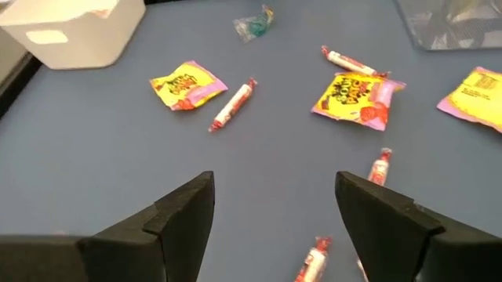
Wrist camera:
Which vertical line of a 3x3 composition grid lies farther from the white bin near x=75, y=32: left or right?
Right.
Suppose the image is cut down the middle and the two halves trade places. Would the part of the white bin near x=75, y=32 then sit in the left-hand half?
No.
